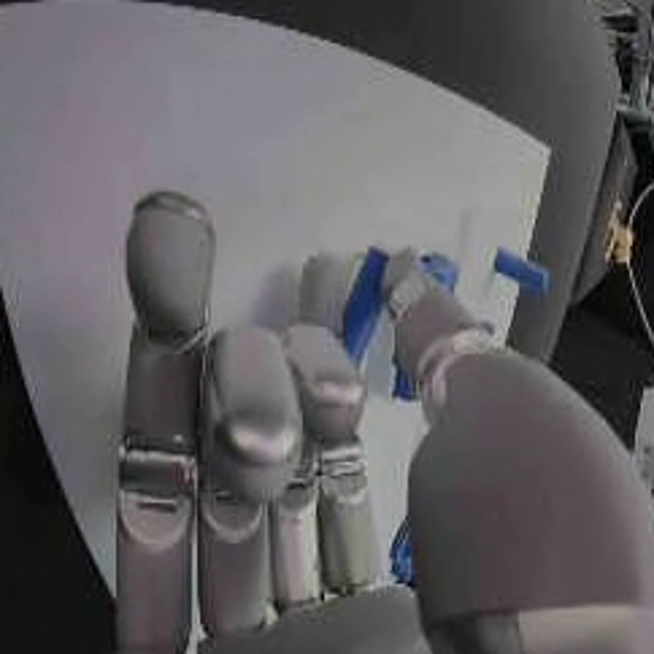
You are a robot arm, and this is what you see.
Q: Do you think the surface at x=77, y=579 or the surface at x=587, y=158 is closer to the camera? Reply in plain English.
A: I'd say the surface at x=77, y=579.
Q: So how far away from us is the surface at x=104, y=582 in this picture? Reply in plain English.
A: Maybe 12.1 cm.
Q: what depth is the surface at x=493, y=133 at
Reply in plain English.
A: Looks like 21.3 cm.
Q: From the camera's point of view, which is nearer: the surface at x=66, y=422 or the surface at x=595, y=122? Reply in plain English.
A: It looks like the surface at x=66, y=422 is nearer.
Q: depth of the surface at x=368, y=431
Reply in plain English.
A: About 21.3 cm from the camera.
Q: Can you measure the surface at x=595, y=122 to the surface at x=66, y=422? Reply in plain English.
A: It comes to 59.8 cm.
